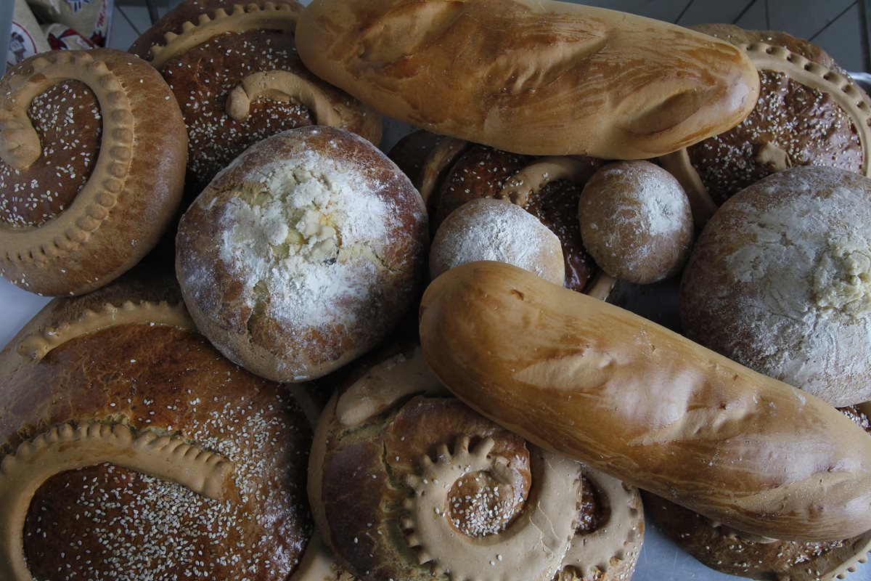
Camera distance of the round bread roll seen at [301, 253]?
a. 24.6 cm b. 36.2 cm c. 53.4 cm
Answer: c. 53.4 cm
Let me know the depth of the surface at [752, 473].
a. 48.2 cm b. 24.5 cm c. 185.9 cm d. 94.6 cm
Answer: a. 48.2 cm
what is distance between the round bread roll seen at [301, 253] and the surface at [828, 249]
a. 20.3 cm b. 36.5 cm
Answer: b. 36.5 cm
Depth estimate for the surface at [558, 208], please.
a. 32.4 cm b. 62.1 cm
Answer: b. 62.1 cm
How far is the surface at [495, 388] from me, looking through this camera?
a. 17.7 cm b. 29.3 cm c. 48.7 cm
Answer: c. 48.7 cm
Determine whether the surface at [828, 249] is positioned at a distance of less than 70 cm from the camera.
a. No b. Yes
Answer: b. Yes
